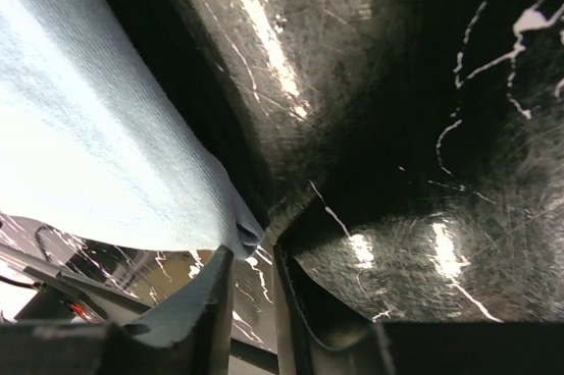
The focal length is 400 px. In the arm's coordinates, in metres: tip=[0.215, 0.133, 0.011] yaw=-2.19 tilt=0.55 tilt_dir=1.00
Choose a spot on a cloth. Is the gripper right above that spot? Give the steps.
Cloth: at (50, 117)
Spot straight below the gripper: (254, 250)
Error right in the picture ~ -0.069 m
Error up in the picture ~ 0.044 m
Picture right, in the arm's axes = (cos(yaw), sin(yaw)) = (cos(-2.19), sin(-2.19)) = (-0.580, -0.814)
Picture up, in the arm's axes = (-sin(yaw), cos(yaw)) = (0.814, -0.580)
Move = error right * picture right + error up * picture up = -0.069 * (-0.580, -0.814) + 0.044 * (0.814, -0.580) = (0.076, 0.031) m
Target = tip + move = (0.215, 0.133) + (0.076, 0.031) = (0.291, 0.164) m
Length of the move = sqrt(0.076**2 + 0.031**2) = 0.082 m
Lined up (within 0.02 m)? 0.082 >= 0.02, so no
